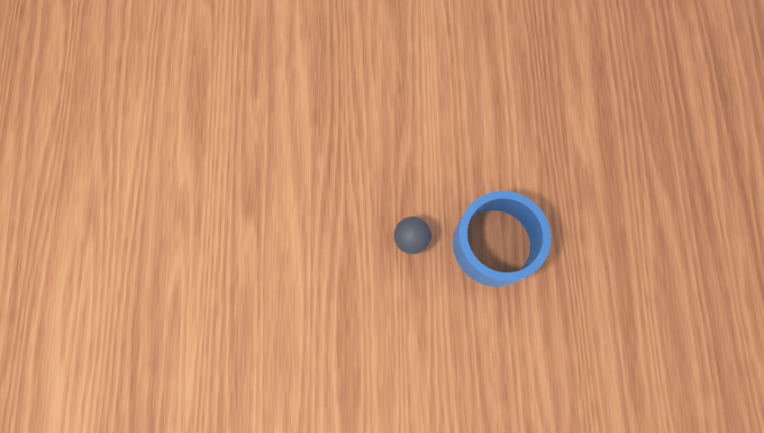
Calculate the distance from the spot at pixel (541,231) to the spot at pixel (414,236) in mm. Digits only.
128
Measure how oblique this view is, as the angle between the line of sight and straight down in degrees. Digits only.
14
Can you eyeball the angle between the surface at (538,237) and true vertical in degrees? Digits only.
1
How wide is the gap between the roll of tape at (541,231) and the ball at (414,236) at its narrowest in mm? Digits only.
25
